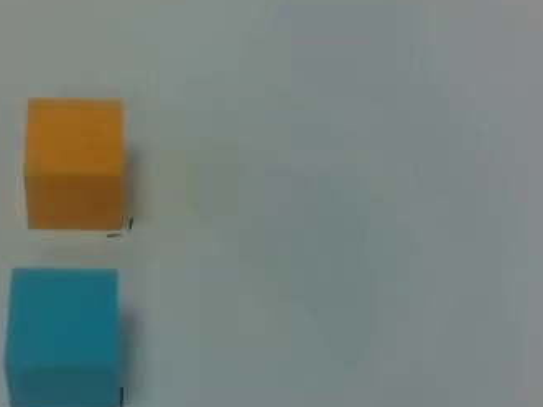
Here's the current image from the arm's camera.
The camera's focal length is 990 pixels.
How far is the point at (502,368) to the point at (25,404)?
(A) 411 mm
(B) 881 mm
(C) 192 mm
(D) 89 mm
Answer: (C) 192 mm
I need to know which is nearer the camera, the point at (287,65) or the point at (25,404).
(A) the point at (287,65)
(B) the point at (25,404)
Answer: (B) the point at (25,404)
Which one is closer up, the point at (242,96) or the point at (502,368)?
(A) the point at (242,96)
(B) the point at (502,368)
Answer: (B) the point at (502,368)
Check whether the distance from the camera to the point at (226,191) is below 1000 mm.
(A) No
(B) Yes
Answer: (B) Yes
Say which is nearer to the lens: the point at (168,325) or the point at (15,340).
(A) the point at (168,325)
(B) the point at (15,340)
Answer: (B) the point at (15,340)
What's the distance between the point at (226,191) and the point at (242,96)?
(A) 61 mm
(B) 29 mm
(C) 14 mm
Answer: (A) 61 mm
How much distance lies between the point at (287,65) and the point at (15,340), point to point?
(A) 123 mm
(B) 67 mm
(C) 406 mm
(D) 223 mm
Answer: (D) 223 mm
